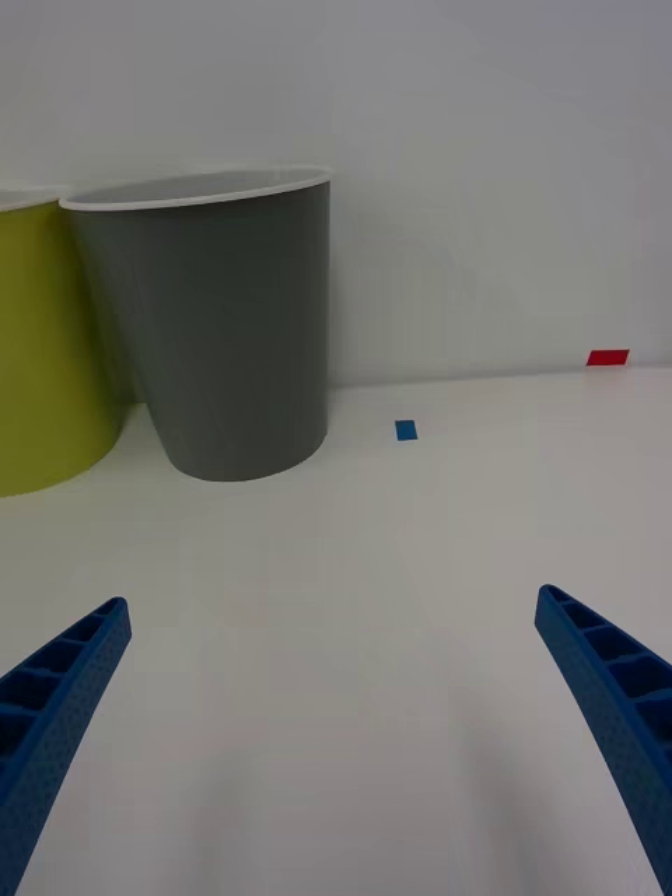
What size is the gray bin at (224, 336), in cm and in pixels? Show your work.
Physical size ≈ 28.8 cm
Edge pixels: (194, 170), (209, 479)
Size in the image = √((209 - 194)² + (479 - 170)²) = 309 px
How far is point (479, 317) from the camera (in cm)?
59.1
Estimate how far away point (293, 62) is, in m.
0.47
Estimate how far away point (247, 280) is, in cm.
38.0
